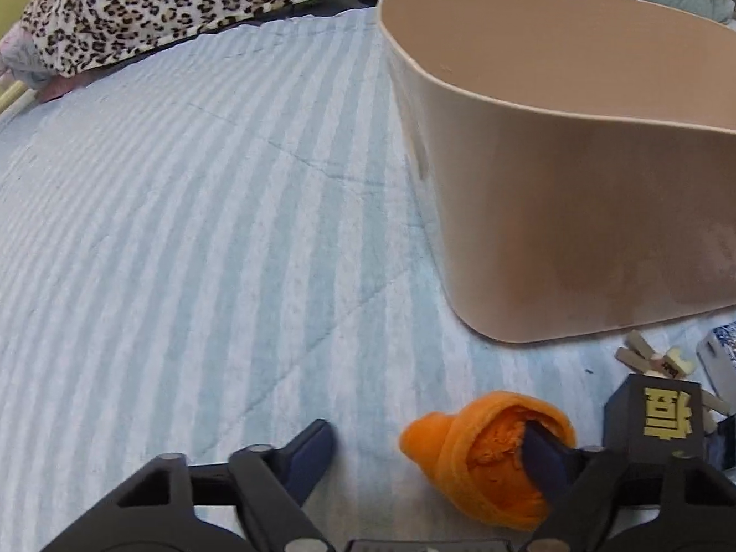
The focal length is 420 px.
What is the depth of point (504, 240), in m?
0.12
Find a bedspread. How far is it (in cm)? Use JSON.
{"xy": [210, 269], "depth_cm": 19.8}
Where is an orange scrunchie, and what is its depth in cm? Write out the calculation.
Location: (469, 454)
Endpoints: (460, 510), (507, 391)
Size in the image = sqrt((507 - 460)^2 + (510 - 391)^2) = 128 px
Real size ≈ 4.0 cm
Distance from the camera = focal length * real size / size in the image = 420 * 4.0 / 128 = 13.1 cm
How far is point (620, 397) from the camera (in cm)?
14.1
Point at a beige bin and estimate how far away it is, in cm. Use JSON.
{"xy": [601, 174], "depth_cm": 9.3}
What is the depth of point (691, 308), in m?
0.17
